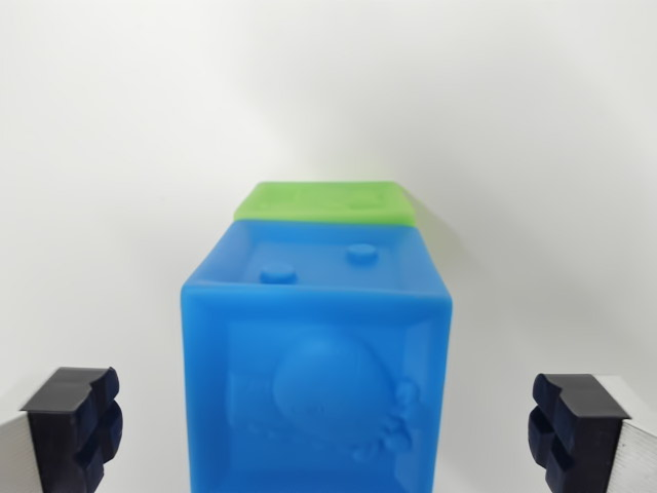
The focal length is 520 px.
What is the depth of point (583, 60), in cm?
18.6
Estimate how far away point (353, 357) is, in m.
0.108
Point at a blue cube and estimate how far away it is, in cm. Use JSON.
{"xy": [315, 324], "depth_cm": 10.6}
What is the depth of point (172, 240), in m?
0.205
